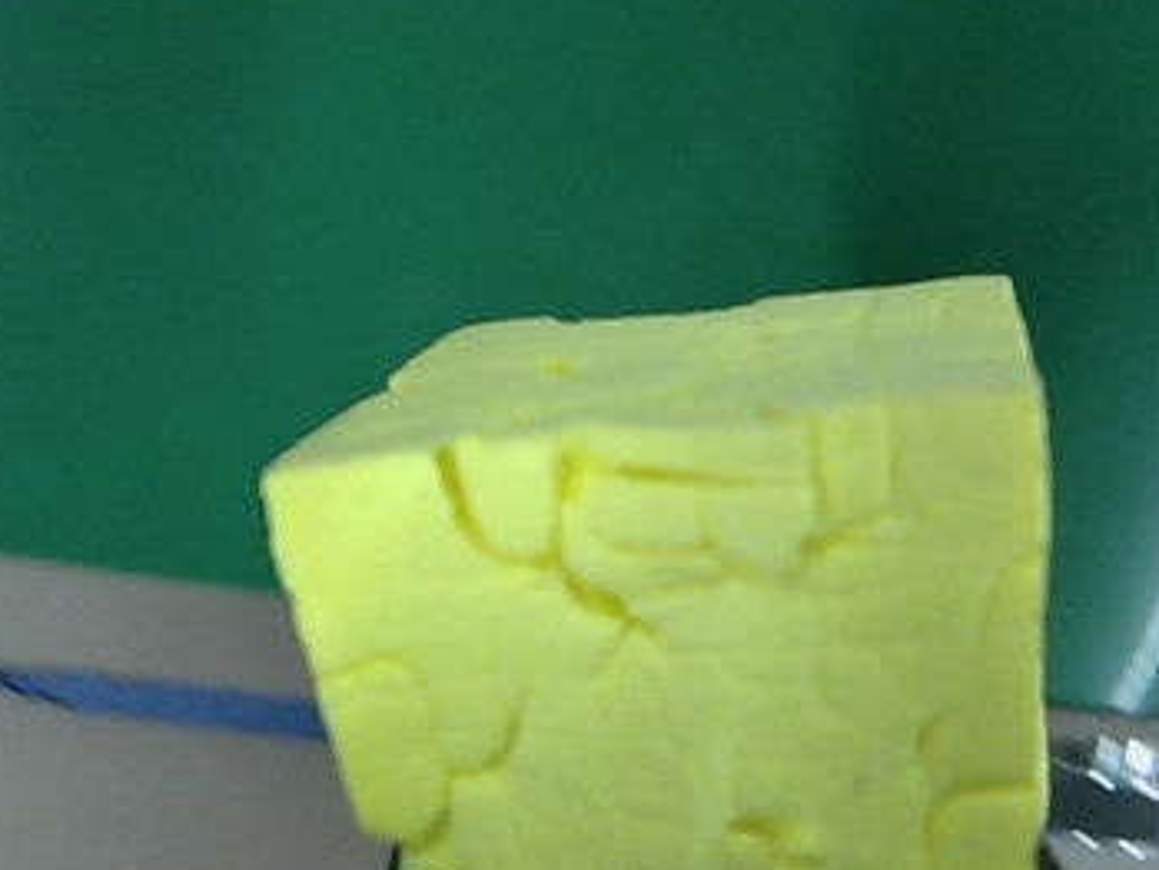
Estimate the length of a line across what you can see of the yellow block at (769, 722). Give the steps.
Physical size: about 5.6 cm
Edge pixels: (340, 764), (1044, 696)
Size in pixels = sqrt((1044 - 340)^2 + (764 - 696)^2) = 707 px
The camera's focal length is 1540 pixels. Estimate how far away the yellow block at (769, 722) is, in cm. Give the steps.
Distance = focal length * physical size / size in pixels = 1540 * 5.6 / 707 = 12.2 cm
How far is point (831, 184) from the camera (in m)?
0.269
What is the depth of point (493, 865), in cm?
12.5
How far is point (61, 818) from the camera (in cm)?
34.8
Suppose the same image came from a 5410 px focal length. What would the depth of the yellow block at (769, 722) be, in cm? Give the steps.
Distance = focal length * physical size / size in pixels = 5410 * 5.6 / 707 = 42.9 cm
